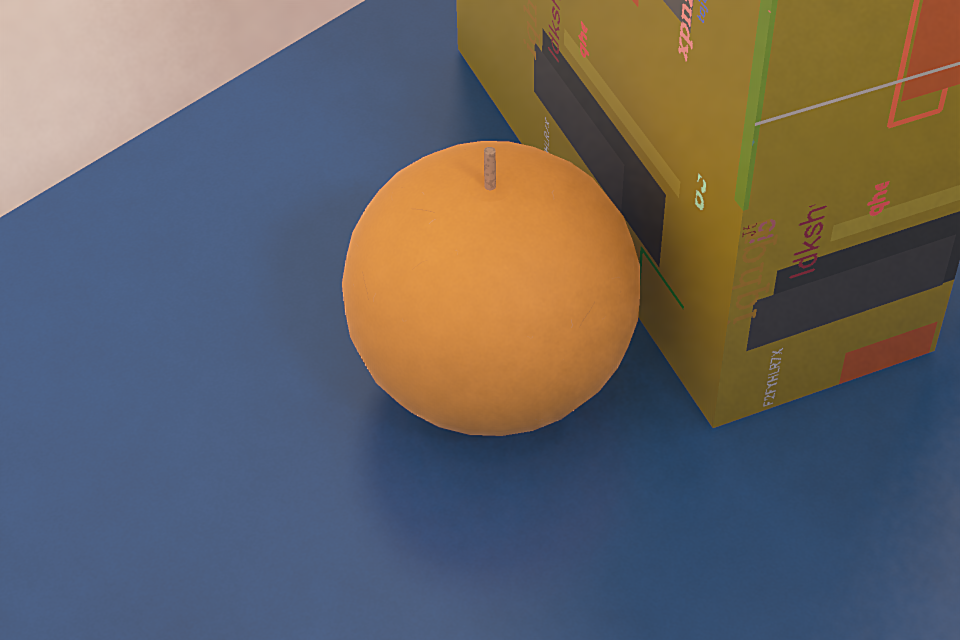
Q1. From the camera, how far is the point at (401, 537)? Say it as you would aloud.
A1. Thirty-seven centimetres.

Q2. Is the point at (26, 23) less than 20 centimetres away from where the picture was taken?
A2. No.

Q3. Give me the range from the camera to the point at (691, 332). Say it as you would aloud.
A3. Thirty-eight centimetres.

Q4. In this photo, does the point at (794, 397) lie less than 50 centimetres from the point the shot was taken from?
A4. Yes.

